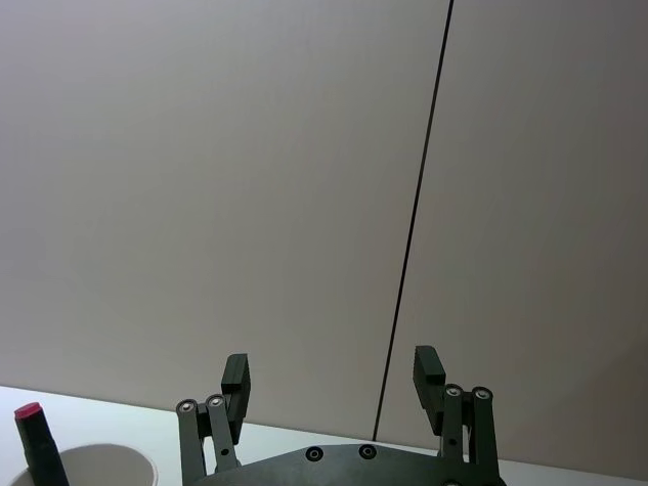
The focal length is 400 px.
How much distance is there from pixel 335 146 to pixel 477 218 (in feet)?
0.581

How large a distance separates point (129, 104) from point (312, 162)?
0.213 meters

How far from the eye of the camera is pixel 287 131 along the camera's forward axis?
443mm

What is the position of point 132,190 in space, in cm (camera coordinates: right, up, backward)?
(-22.1, 6.0, -46.2)

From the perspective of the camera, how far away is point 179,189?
460mm

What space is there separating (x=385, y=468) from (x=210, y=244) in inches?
15.95

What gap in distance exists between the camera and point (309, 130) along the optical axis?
441 mm

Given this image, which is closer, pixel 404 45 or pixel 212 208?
pixel 404 45

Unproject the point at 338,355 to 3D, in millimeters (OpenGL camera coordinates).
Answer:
(17, -137, -491)

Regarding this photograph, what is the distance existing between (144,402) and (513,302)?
1.552ft

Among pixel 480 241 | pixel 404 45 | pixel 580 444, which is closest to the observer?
pixel 404 45

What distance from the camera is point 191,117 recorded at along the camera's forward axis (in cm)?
44.4

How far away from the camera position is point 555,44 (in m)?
0.409

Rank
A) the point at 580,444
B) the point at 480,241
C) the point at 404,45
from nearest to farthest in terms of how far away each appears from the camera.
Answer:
the point at 404,45 → the point at 480,241 → the point at 580,444

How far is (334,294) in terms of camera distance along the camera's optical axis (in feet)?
1.564

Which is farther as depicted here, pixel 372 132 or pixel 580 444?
pixel 580 444

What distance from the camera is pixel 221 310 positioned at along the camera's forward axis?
0.487 m

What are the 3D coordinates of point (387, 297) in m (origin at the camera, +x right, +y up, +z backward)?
(0.074, -0.064, -0.474)

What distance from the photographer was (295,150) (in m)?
0.446

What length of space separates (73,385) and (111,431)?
0.335ft

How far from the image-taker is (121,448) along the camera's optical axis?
0.288 m

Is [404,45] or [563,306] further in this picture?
[563,306]

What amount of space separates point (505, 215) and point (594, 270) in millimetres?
121
